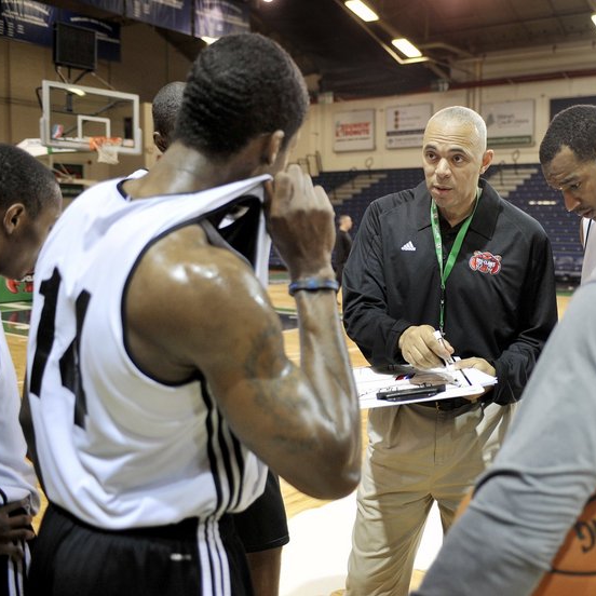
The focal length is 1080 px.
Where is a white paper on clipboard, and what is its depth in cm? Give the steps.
Position in the image: (414, 380)
Edges: (355, 384), (496, 380)
Size in the image = sqrt((496 - 355)^2 + (384 - 380)^2) = 141 px
Physical size: about 30.9 cm
Depth = focal length * physical size / size in the image = 1080 * 30.9 / 141 = 236.7 cm
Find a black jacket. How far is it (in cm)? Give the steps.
Position in the image: (473, 288)
Edges: (350, 258), (555, 312)
Size in the image = sqrt((555 - 350)^2 + (312 - 258)^2) = 212 px
Physical size: about 49.7 cm
Depth = focal length * physical size / size in the image = 1080 * 49.7 / 212 = 253.2 cm
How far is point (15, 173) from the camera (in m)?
2.00
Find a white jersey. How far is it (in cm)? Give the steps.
Position in the image: (106, 393)
Edges: (96, 186), (148, 523)
Size in the image = sqrt((148 - 96)^2 + (523 - 186)^2) = 341 px
Physical size: about 53.3 cm
Depth = focal length * physical size / size in the image = 1080 * 53.3 / 341 = 168.8 cm
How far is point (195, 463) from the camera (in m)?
1.69
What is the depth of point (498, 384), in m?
2.40
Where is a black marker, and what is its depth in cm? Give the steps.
Position in the image: (410, 393)
Edges: (377, 397), (445, 389)
Size in the image = sqrt((445 - 377)^2 + (397 - 389)^2) = 68 px
Physical size: about 14.5 cm
Depth = focal length * physical size / size in the image = 1080 * 14.5 / 68 = 230.3 cm
